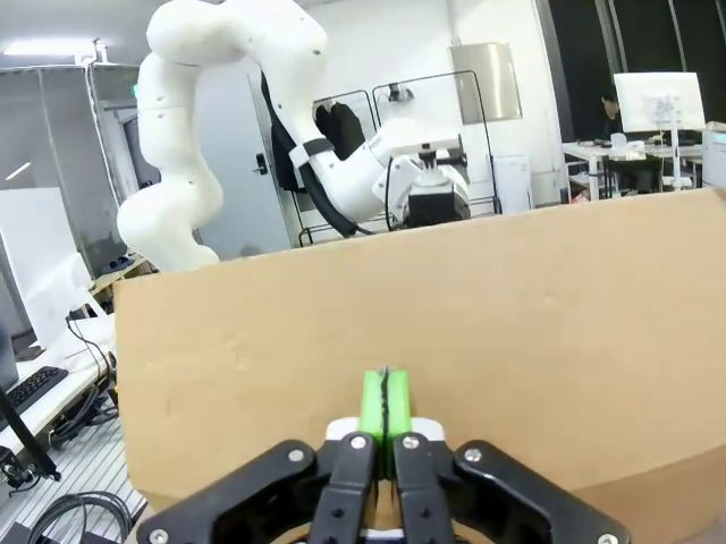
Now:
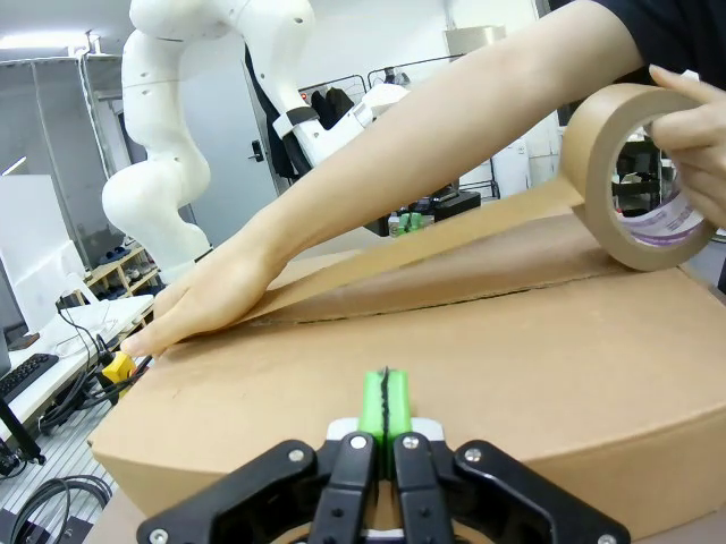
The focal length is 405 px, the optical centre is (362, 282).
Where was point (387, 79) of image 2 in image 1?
[391, 96]
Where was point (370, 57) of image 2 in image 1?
[375, 72]
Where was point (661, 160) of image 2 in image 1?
[663, 178]
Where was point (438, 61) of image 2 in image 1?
[442, 77]
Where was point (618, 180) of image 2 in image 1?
[620, 197]
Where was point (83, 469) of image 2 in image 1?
[96, 485]
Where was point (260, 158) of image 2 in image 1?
[264, 171]
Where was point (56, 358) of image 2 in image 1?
[65, 372]
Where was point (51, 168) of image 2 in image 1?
[57, 177]
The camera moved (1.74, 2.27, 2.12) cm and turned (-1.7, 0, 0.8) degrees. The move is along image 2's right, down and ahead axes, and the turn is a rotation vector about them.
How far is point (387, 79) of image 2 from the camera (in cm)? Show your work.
In image 1: (391, 96)
Lens distortion: too large to triangulate
Depth: about 337.0 cm
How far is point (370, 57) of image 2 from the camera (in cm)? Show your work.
In image 1: (375, 72)
Lens distortion: too large to triangulate
Depth: about 333.3 cm
